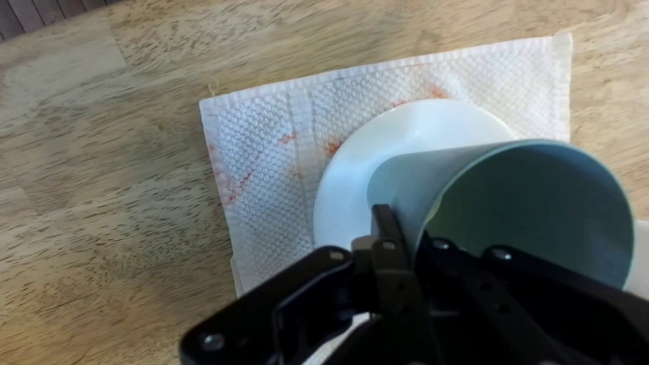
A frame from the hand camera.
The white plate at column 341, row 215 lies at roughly 11.1 in from the camera.
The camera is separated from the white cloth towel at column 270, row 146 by 10.6 in.
